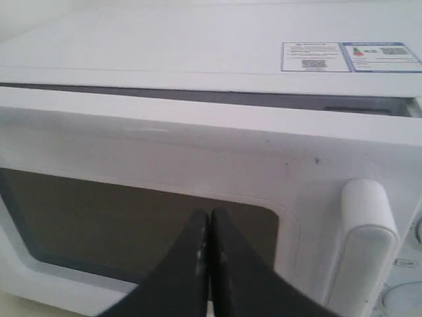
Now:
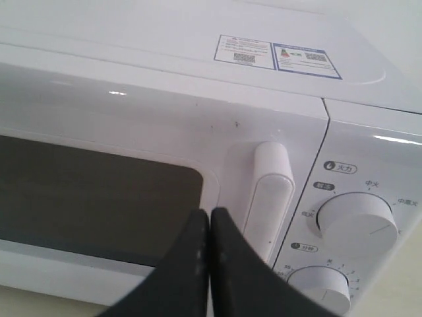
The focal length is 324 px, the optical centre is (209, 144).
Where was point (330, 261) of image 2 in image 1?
out of view
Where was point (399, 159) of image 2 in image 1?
out of view
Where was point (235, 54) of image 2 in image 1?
[303, 61]
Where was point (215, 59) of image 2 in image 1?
[283, 69]
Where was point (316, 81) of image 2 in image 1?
[402, 79]
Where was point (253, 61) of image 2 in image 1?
[324, 65]
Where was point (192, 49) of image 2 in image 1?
[257, 63]
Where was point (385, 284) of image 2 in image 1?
out of view
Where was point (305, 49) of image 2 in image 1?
[380, 44]
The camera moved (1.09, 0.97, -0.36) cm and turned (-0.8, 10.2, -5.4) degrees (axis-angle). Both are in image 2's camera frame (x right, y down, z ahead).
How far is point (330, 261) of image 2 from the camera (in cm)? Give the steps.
Match in image 1: out of view, so can't triangulate
Depth by eye ~ 24.1 cm
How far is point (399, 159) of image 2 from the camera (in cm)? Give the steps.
Match in image 1: out of view, so can't triangulate
Depth by eye ~ 18.5 cm
